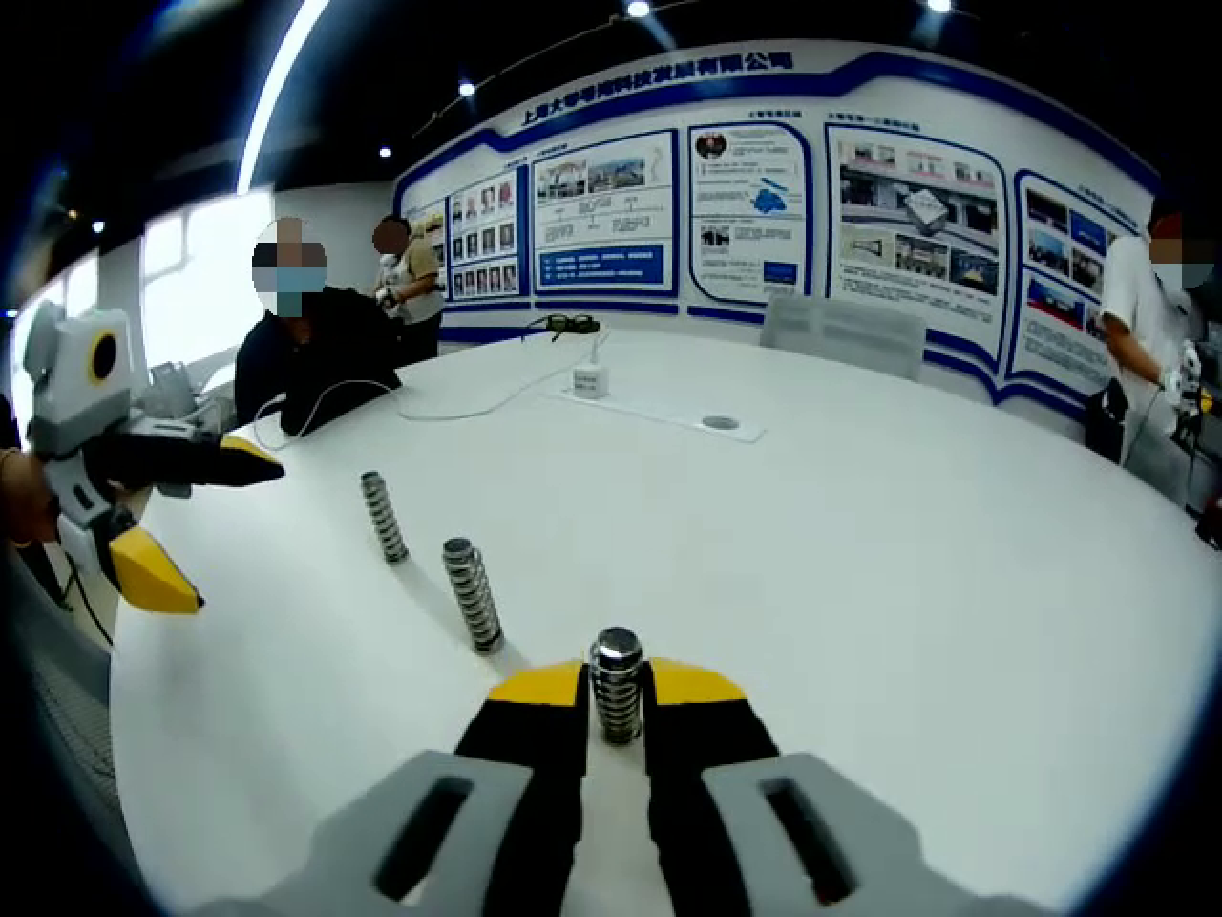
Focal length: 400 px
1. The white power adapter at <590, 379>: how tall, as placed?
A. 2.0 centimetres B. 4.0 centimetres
B. 4.0 centimetres
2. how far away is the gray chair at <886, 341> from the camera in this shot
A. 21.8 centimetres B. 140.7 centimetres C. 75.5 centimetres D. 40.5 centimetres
C. 75.5 centimetres
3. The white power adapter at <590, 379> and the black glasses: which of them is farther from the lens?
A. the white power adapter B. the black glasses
B. the black glasses
